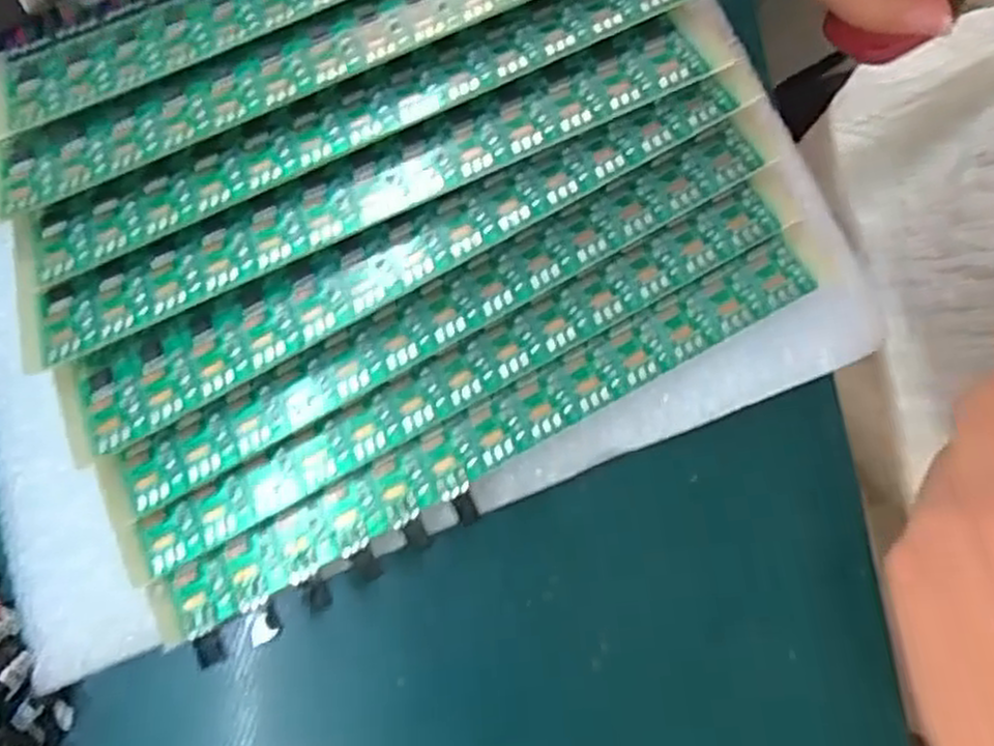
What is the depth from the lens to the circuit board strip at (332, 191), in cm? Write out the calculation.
Edges: (42, 334), (689, 44)
Real size across the view ~ 15.6 cm
Size in pixels = sqrt((689 - 42)**2 + (334 - 44)**2) = 709 px
Focal length ~ 780 px
Distance = focal length * real size / size in pixels = 780 * 15.6 / 709 = 17.2 cm
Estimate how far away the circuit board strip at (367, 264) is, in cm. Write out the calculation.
Edges: (86, 416), (714, 82)
Real size across the view ~ 15.4 cm
Size in pixels = sqrt((714 - 86)**2 + (416 - 82)**2) = 711 px
Distance = focal length * real size / size in pixels = 780 * 15.4 / 711 = 16.9 cm
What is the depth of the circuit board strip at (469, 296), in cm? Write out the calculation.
Edges: (98, 448), (729, 106)
Real size across the view ~ 15.9 cm
Size in pixels = sqrt((729 - 98)**2 + (448 - 106)**2) = 718 px
Distance = focal length * real size / size in pixels = 780 * 15.9 / 718 = 17.3 cm
